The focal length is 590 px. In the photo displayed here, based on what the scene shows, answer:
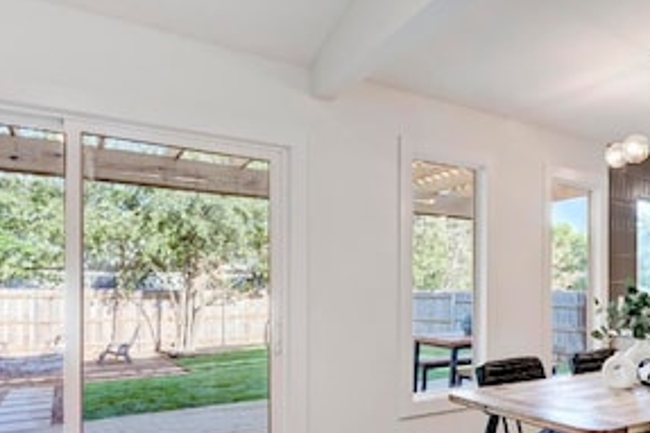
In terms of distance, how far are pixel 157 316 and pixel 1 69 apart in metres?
1.19

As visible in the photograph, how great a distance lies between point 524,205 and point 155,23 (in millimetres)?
2438

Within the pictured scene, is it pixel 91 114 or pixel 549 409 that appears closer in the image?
pixel 549 409

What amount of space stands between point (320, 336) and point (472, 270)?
120 cm

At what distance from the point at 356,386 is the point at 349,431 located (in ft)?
0.83

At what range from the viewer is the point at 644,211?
4714 mm

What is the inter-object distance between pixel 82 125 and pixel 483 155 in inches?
88.9

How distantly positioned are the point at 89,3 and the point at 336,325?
1825 mm

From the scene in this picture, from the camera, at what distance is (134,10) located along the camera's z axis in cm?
287

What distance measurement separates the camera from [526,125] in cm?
402

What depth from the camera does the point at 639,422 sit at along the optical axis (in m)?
1.93

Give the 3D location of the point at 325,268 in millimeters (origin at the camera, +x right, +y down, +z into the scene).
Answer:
(28, 294, 3252)

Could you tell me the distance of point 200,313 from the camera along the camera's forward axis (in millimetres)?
3133

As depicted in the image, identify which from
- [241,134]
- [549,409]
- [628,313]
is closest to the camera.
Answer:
[549,409]

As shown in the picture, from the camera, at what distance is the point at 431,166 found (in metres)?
3.75

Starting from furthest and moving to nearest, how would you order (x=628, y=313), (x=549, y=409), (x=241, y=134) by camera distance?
(x=241, y=134) > (x=628, y=313) > (x=549, y=409)

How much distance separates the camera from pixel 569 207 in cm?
431

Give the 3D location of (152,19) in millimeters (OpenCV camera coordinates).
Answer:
(-702, -839, 2923)

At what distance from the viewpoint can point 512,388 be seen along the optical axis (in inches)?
106

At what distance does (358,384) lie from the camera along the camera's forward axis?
3281 millimetres

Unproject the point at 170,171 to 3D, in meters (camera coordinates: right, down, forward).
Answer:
(-0.70, -0.20, 3.12)

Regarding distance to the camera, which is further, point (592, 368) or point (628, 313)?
point (592, 368)

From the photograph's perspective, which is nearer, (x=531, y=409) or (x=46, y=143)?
(x=531, y=409)
